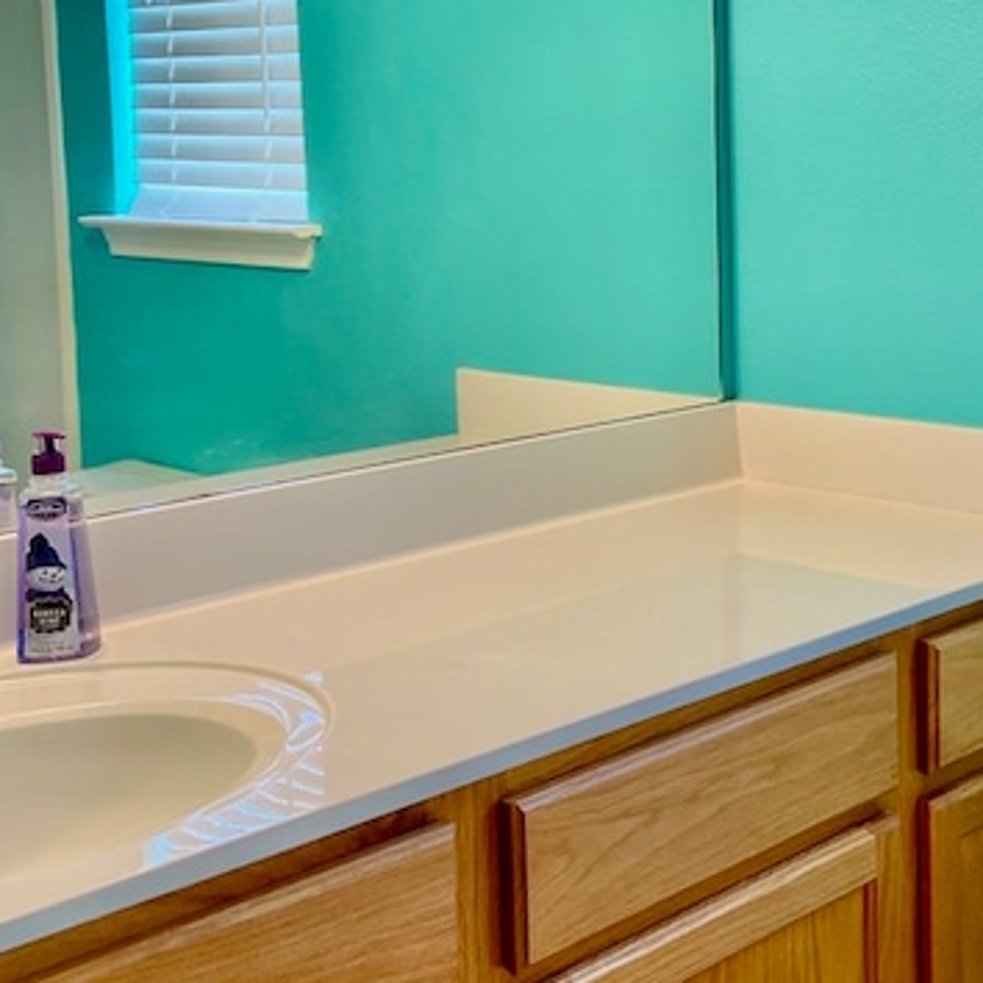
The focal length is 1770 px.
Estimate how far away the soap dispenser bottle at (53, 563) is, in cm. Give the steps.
Edge pixels: (58, 432), (58, 664)
True size ≈ 19.5 cm
Size in the image = 664 - 432 = 232 px
Distance = focal length × true size / size in the image = 1770 × 19.5 / 232 = 148.8 cm
